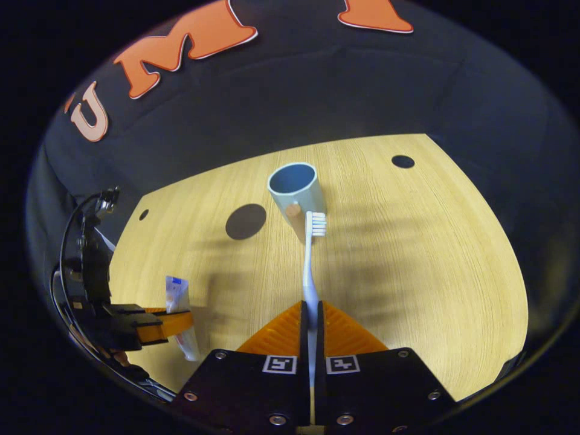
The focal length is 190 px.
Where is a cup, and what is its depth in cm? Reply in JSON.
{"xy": [292, 182], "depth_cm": 31.9}
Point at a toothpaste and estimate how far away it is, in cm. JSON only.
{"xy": [179, 290], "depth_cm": 23.0}
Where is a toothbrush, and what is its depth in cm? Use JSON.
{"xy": [314, 218], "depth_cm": 18.0}
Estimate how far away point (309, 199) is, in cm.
28.0
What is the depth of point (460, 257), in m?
0.247
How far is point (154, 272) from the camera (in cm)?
37.6
